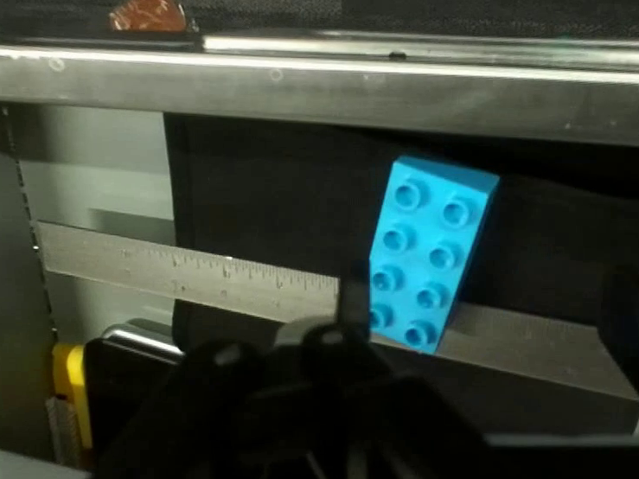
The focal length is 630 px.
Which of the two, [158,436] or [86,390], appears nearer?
[158,436]

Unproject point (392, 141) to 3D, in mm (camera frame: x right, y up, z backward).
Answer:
(28, 37, -237)

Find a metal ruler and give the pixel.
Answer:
(193, 281)

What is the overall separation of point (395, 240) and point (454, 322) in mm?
53

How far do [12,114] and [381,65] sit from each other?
219 millimetres

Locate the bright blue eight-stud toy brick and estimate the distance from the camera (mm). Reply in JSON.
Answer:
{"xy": [419, 259], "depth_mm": 222}

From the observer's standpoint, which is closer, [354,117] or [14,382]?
[354,117]

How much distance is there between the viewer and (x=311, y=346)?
120 mm

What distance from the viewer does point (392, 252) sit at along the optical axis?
0.22 metres

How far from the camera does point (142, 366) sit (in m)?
0.32

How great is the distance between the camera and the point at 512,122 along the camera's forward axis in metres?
0.17

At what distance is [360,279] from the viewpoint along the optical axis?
15.1 centimetres

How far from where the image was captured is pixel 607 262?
0.731 feet

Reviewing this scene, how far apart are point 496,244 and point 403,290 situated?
0.138 feet

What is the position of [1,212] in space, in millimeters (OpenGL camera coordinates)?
(-156, 13, -330)

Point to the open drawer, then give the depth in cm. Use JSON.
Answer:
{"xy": [428, 98], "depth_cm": 17.9}

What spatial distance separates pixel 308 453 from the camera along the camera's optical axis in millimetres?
121

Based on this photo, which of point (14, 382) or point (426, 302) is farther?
point (14, 382)

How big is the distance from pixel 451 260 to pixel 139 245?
152 mm

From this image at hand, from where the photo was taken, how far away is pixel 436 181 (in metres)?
0.21
